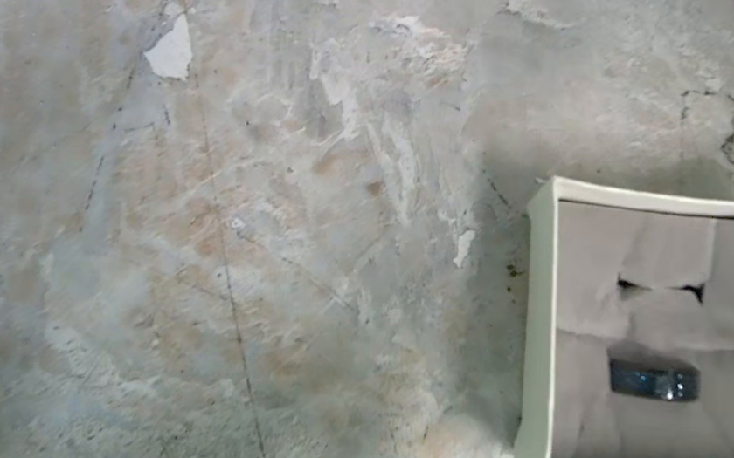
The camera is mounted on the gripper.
In the real scene, the spot at (692, 230) and the spot at (652, 423) are separated by 2 inches, point to point.
In this image, the depth of the spot at (692, 230) is roughly 6 inches.
The spot at (686, 456) and the spot at (128, 187) sit about 7 inches from each other.
